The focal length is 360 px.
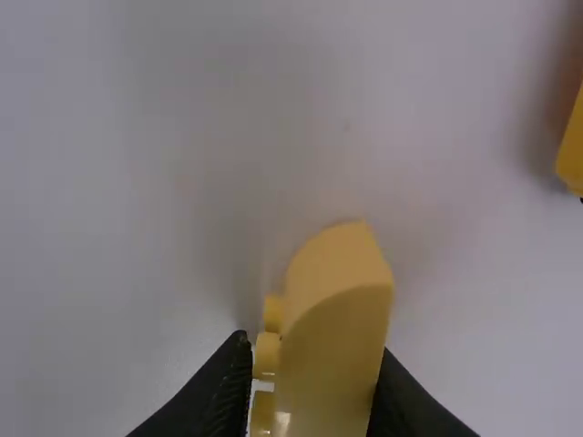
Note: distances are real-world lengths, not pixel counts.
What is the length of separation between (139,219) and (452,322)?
3.62 inches

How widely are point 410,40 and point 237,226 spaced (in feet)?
0.194

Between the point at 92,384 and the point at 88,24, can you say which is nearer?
the point at 88,24

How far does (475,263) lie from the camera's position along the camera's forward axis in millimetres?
98

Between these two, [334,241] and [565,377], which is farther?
[565,377]

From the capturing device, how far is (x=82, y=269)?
3.62 inches

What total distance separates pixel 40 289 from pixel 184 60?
7.0 cm

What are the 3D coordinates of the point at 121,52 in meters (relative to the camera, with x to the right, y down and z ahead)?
(-0.038, -0.036, 0.076)

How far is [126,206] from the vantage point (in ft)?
0.286

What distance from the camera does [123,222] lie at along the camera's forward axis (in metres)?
0.088

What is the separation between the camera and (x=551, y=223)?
0.096 m

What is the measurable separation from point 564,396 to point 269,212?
0.117 meters

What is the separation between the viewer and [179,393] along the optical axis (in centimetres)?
6.2

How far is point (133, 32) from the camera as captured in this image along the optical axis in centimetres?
7.5

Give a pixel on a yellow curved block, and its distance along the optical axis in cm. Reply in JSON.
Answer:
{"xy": [332, 337], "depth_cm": 7.5}

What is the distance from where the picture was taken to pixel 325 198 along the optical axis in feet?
0.294

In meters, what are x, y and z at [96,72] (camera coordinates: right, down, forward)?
(-0.044, -0.033, 0.077)

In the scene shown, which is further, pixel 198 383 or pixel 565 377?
pixel 565 377
